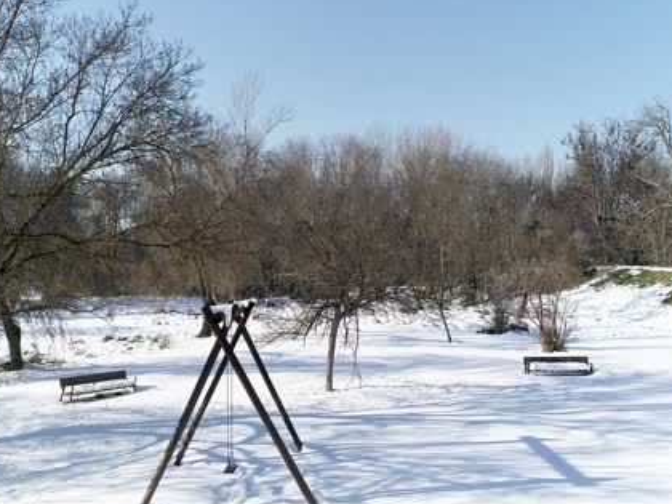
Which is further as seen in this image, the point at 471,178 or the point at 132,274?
the point at 471,178

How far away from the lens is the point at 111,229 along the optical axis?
10879mm

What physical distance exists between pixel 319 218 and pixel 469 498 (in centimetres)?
935

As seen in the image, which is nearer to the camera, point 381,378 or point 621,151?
point 381,378

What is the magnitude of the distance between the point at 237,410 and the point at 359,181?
9839 mm

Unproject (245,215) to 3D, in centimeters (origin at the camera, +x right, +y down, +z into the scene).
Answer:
(-239, -98, 1640)

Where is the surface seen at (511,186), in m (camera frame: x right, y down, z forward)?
(12.88, -4.82, 44.64)

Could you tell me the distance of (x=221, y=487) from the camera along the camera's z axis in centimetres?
700

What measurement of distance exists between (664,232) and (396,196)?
65.5ft

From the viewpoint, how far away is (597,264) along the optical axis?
41.2m

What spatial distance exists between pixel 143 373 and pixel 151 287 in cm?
349

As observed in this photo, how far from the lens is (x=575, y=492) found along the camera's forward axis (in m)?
6.19

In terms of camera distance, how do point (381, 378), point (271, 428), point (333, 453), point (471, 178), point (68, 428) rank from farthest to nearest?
1. point (471, 178)
2. point (381, 378)
3. point (68, 428)
4. point (333, 453)
5. point (271, 428)

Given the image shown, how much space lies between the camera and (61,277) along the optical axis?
10.7 m

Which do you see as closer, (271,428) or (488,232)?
(271,428)

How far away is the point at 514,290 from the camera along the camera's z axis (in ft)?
75.5

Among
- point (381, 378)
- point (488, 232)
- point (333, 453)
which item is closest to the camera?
point (333, 453)

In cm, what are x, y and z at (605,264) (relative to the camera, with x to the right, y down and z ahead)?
(1817, 86, 4067)

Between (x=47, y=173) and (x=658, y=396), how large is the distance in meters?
11.6

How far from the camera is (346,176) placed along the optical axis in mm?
23765

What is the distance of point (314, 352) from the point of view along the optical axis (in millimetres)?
19455

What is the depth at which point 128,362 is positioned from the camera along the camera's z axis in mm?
18718

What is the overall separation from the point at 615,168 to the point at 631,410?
3994 centimetres
